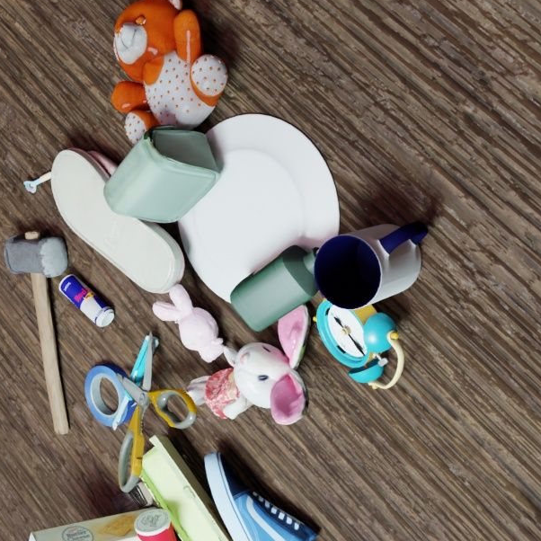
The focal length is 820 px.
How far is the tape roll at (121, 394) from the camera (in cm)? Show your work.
Opposite edges: (113, 364), (113, 429)
Physical span across the view ~ 9.8 cm
Span in the image = 429 - 364 = 65 px
Distance from the camera = focal length * physical span / span in the image = 820 * 9.8 / 65 = 123.6 cm
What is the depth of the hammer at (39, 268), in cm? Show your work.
Opposite edges: (10, 237), (67, 433)
Physical span across the view ~ 32.0 cm
Span in the image = sqrt((67 - 10)**2 + (433 - 237)**2) = 204 px
Distance from the camera = focal length * physical span / span in the image = 820 * 32.0 / 204 = 128.6 cm
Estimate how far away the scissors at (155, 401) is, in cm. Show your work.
Opposite edges: (142, 348), (137, 486)
Physical span across the view ~ 18.7 cm
Span in the image = sqrt((142 - 137)**2 + (486 - 348)**2) = 138 px
Distance from the camera = focal length * physical span / span in the image = 820 * 18.7 / 138 = 111.1 cm
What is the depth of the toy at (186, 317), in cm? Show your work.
Opposite edges: (168, 291), (224, 351)
Physical span across the view ~ 10.7 cm
Span in the image = sqrt((224 - 168)**2 + (351 - 291)**2) = 82 px
Distance from the camera = focal length * physical span / span in the image = 820 * 10.7 / 82 = 107.0 cm
